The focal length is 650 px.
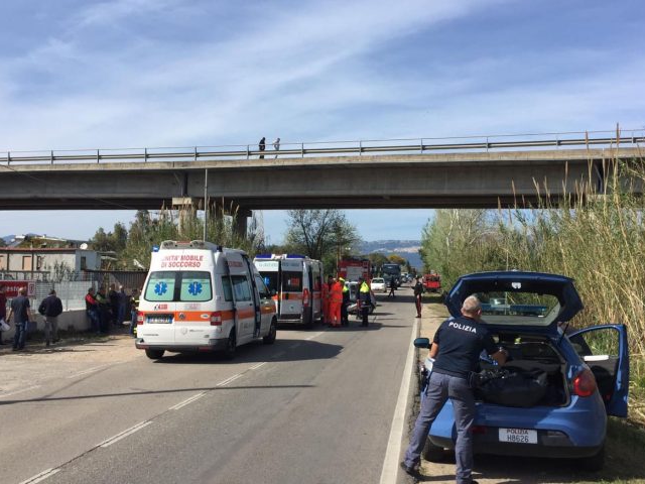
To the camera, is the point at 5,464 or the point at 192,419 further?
the point at 192,419

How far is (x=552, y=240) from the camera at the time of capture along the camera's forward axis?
1612 cm

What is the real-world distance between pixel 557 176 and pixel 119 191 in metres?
24.6

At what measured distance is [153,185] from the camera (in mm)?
38463

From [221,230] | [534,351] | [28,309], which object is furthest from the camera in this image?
[221,230]

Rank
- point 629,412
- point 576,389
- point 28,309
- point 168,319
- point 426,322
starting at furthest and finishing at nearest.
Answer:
point 426,322, point 28,309, point 168,319, point 629,412, point 576,389

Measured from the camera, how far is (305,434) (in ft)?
25.2

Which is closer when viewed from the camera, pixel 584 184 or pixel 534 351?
pixel 534 351

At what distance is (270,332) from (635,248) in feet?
32.5

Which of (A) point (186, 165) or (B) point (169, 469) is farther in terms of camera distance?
(A) point (186, 165)

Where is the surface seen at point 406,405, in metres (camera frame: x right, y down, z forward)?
(1.23, 2.40, 9.45)

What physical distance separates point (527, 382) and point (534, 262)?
41.5ft

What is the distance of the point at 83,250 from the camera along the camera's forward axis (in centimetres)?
5713

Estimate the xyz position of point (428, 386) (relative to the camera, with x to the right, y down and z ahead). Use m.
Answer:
(0.98, 1.34, 5.97)

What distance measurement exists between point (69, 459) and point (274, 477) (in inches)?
85.9

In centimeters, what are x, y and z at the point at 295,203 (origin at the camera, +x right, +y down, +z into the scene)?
(-173, -252, 4208)

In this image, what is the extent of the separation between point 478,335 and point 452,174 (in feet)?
95.5

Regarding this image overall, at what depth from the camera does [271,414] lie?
8.71 meters

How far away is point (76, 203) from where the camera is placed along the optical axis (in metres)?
42.6

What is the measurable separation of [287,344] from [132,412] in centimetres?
938

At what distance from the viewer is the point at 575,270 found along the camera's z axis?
45.1 feet

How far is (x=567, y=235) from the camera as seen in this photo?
48.3 ft

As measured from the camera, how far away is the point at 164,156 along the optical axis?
3735 cm
